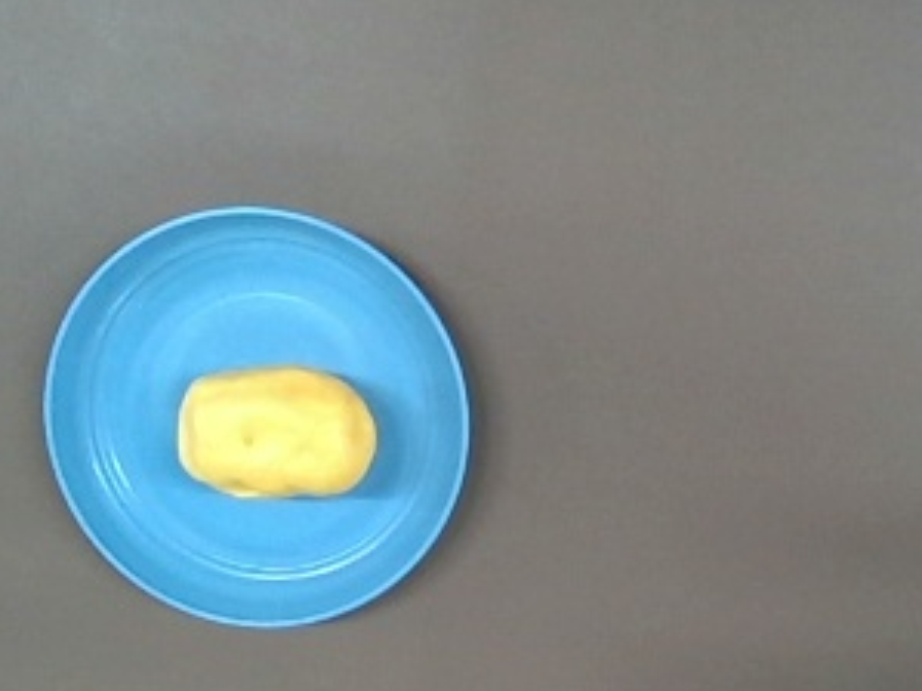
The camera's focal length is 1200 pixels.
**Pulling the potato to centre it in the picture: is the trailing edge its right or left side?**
Left

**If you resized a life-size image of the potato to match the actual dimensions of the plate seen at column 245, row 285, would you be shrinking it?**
No

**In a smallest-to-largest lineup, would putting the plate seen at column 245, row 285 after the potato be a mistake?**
No

